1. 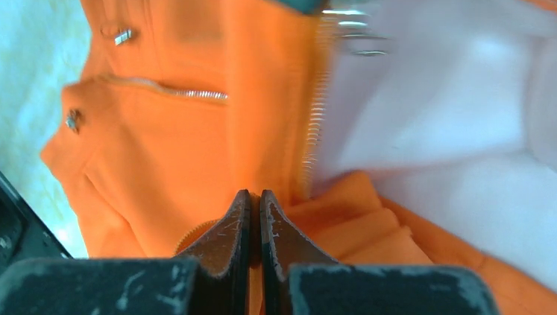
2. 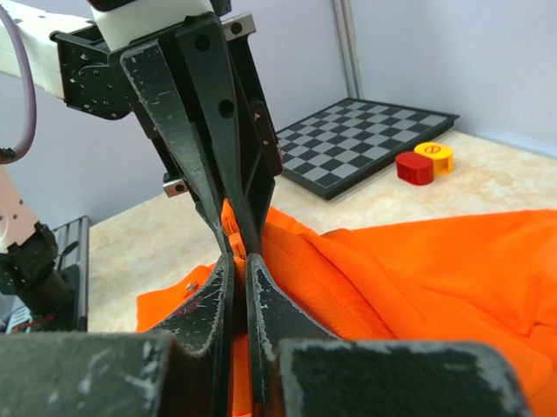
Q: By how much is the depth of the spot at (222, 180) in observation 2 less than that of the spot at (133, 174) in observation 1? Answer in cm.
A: 11.6 cm
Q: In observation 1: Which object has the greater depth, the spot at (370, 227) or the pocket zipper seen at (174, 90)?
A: the pocket zipper seen at (174, 90)
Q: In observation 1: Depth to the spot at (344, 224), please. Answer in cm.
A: 17.6 cm
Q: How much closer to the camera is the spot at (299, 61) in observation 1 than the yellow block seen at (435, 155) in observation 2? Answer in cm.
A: 47.4 cm
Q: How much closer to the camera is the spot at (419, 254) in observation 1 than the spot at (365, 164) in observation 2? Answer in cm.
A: 47.1 cm
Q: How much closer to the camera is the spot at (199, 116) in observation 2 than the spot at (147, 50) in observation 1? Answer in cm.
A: 11.4 cm
